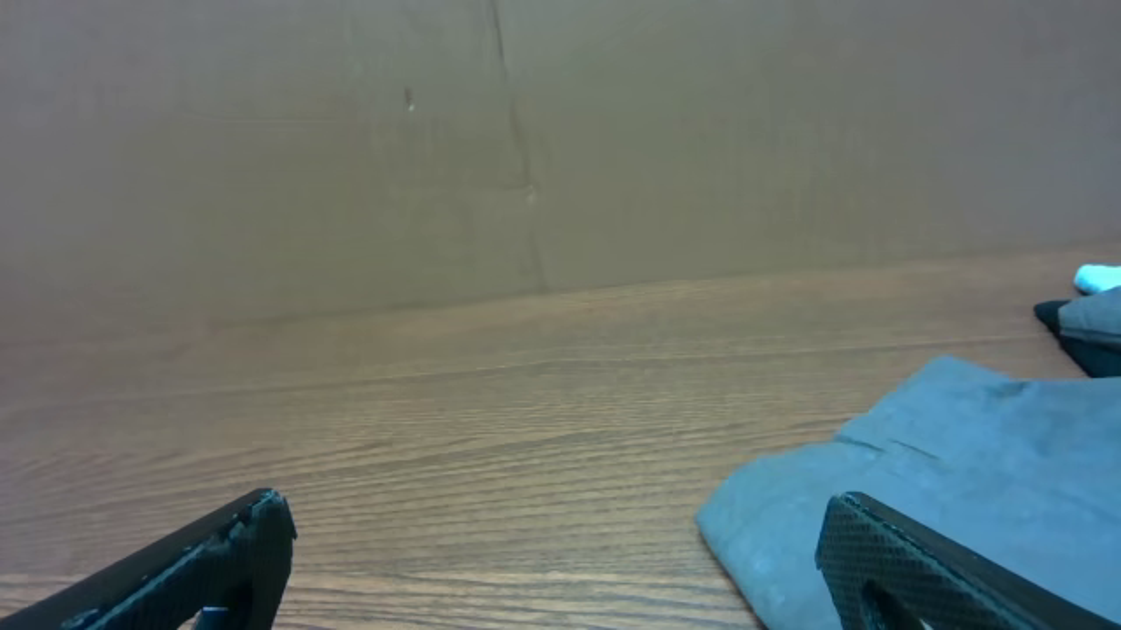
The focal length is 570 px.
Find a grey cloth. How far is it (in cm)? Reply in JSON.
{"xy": [1092, 314], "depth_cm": 38.1}
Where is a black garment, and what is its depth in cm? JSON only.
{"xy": [1099, 359], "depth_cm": 37.4}
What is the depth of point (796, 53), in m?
0.50
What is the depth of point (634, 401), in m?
0.44
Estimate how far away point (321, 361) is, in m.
0.58
